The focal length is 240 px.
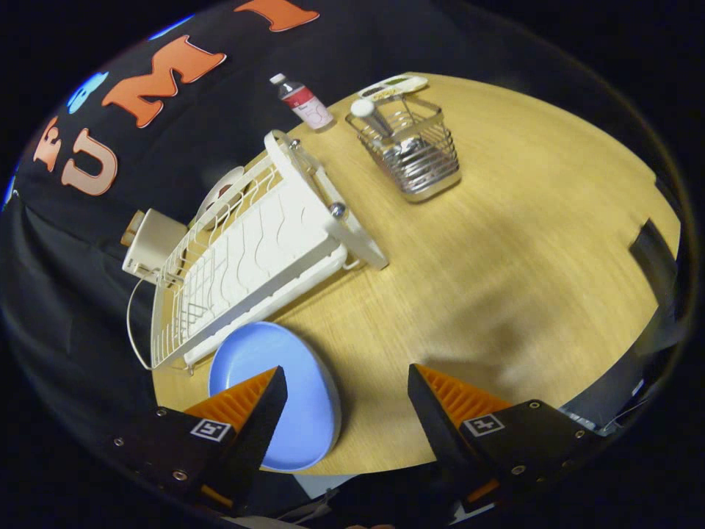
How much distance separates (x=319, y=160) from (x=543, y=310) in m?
0.413

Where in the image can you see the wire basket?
[413, 150]

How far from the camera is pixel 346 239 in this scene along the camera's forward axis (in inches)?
6.60

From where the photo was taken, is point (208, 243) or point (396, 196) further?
point (208, 243)

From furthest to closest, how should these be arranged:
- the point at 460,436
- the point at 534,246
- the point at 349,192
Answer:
1. the point at 349,192
2. the point at 534,246
3. the point at 460,436

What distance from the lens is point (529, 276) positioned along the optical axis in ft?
0.504

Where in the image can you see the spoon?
[373,117]

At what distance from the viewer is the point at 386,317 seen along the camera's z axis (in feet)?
0.672

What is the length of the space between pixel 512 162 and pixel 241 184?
1.226 ft

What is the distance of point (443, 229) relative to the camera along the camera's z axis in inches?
8.41

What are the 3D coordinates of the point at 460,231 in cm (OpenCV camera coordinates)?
(9.9, -3.5, 20.4)

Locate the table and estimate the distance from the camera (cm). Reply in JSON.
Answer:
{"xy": [527, 242], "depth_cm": 16.5}

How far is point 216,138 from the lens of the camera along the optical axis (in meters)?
0.539

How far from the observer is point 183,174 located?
1.929 feet

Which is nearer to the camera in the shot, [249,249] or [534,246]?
[534,246]

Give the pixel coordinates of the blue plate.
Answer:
(299, 382)

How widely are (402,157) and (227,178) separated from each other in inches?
21.75

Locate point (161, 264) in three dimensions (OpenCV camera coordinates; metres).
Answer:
(-0.469, -0.007, 0.458)

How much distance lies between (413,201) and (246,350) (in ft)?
0.877

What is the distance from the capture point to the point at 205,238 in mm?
501

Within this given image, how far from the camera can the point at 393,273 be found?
8.74 inches
